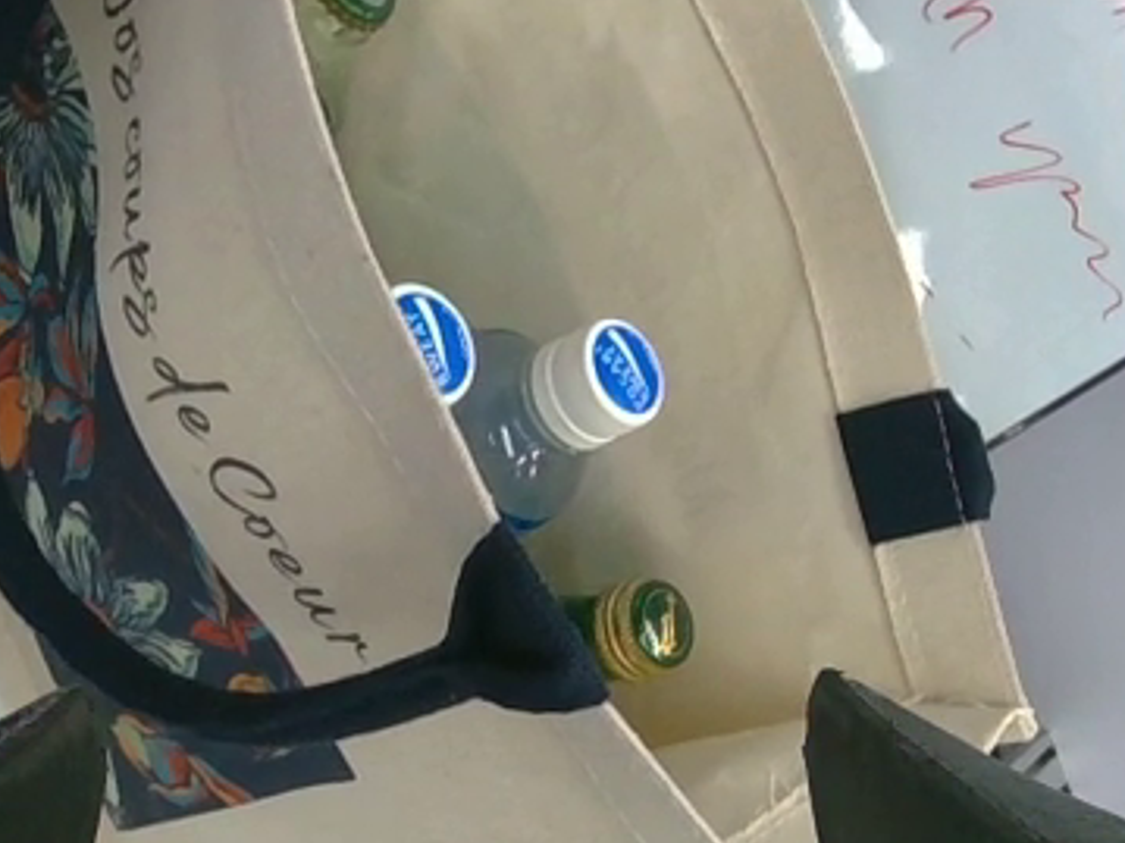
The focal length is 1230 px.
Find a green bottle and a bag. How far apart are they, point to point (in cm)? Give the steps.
Green bottle: pixel (637, 628), depth ~ 33.4 cm
Bag: pixel (205, 471), depth ~ 26.9 cm
Offset across the image ~ 11.0 cm
Depth offset = 33.4 - 26.9 = 6.5 cm
Distance = sqrt(offset across the image**2 + depth offset**2) = sqrt(11.0**2 + 6.5**2) = 12.8 cm
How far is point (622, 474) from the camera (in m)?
0.38
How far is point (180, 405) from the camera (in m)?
0.26
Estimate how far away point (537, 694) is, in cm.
20.9
